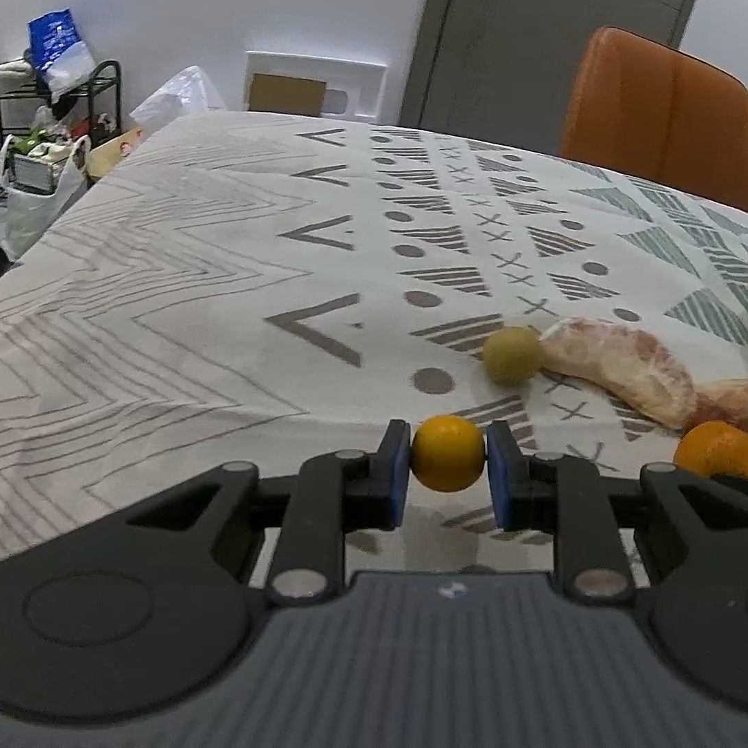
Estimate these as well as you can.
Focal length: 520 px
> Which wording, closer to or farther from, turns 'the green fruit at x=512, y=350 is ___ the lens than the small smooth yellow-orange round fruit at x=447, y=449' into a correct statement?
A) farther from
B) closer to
A
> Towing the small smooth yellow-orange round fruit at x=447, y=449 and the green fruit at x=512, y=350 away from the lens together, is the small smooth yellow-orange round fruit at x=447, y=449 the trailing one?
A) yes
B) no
A
